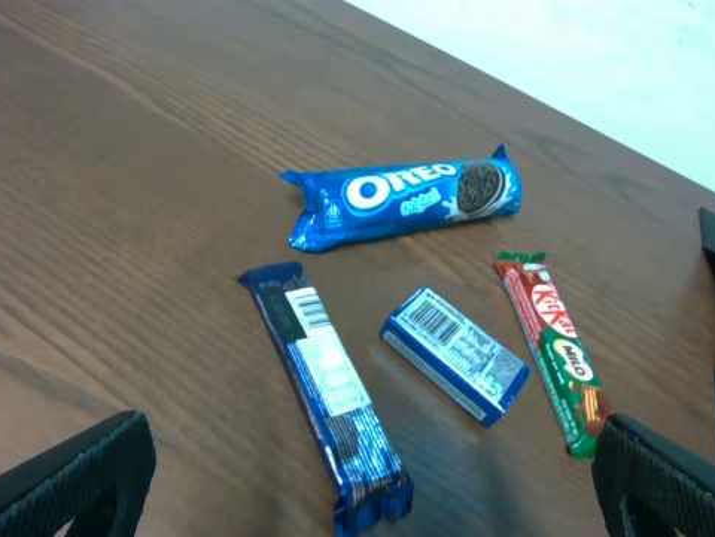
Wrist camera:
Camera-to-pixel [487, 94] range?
53 centimeters
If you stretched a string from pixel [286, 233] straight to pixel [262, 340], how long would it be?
8 centimeters
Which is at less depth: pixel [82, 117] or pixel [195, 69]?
Pixel [82, 117]
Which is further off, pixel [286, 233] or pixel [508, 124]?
Pixel [508, 124]
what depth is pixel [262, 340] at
25 centimeters
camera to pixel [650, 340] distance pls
34 centimeters
